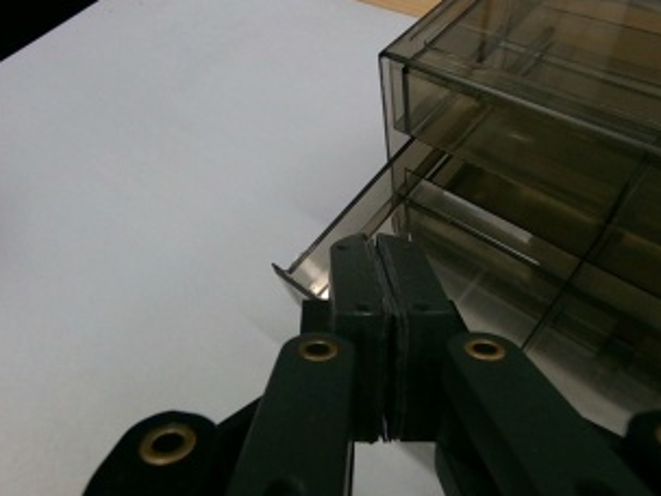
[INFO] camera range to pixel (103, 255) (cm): 26.3
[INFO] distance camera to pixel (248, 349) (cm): 21.6
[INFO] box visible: yes
